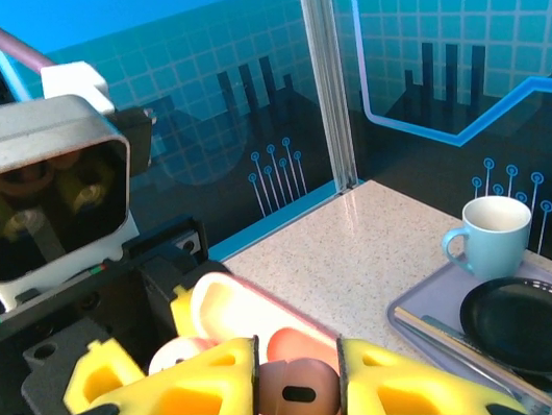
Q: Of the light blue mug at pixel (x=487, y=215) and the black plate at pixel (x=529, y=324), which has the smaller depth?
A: The black plate.
